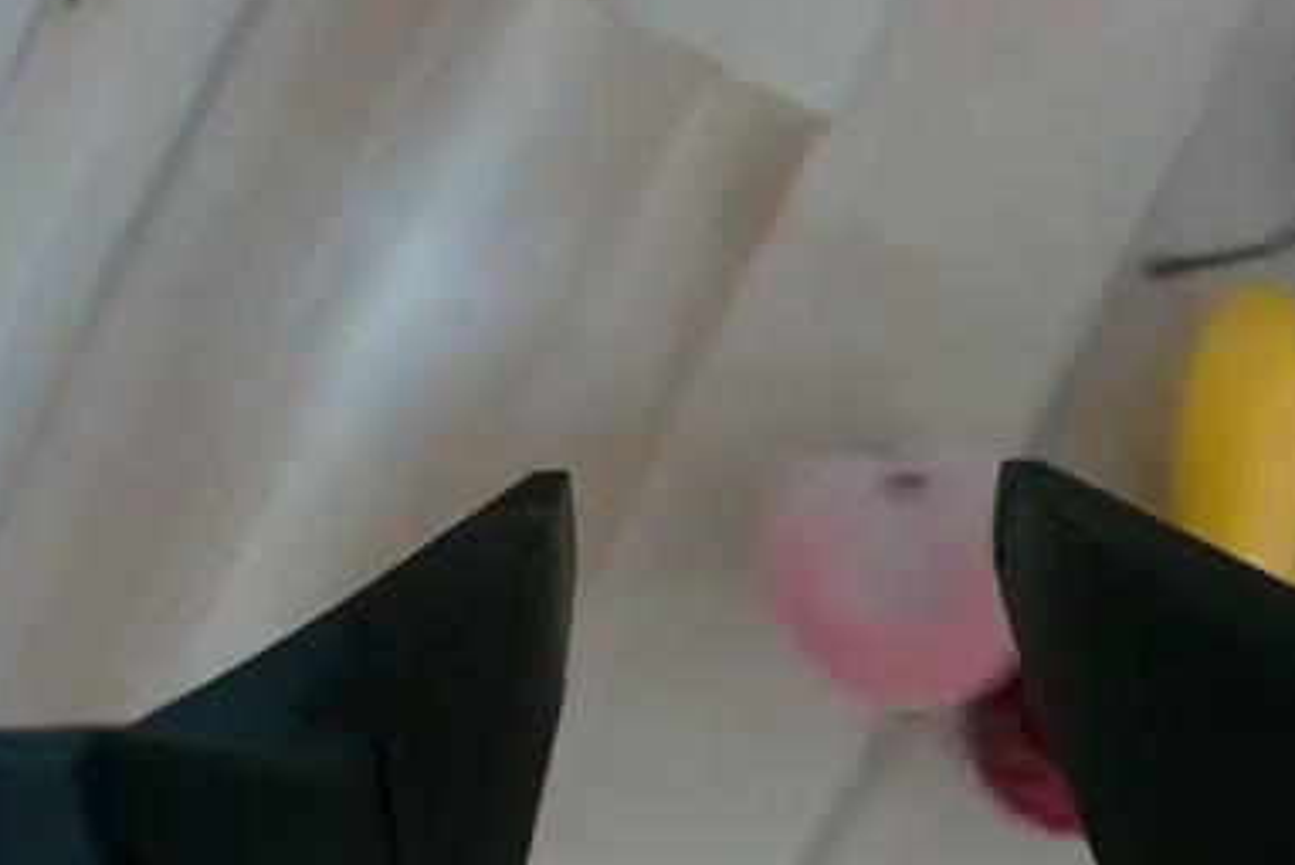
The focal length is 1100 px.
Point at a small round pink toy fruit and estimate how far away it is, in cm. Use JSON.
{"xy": [889, 578], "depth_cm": 12.1}
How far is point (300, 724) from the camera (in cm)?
5.9
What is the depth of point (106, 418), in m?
0.151
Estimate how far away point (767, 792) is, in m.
0.148
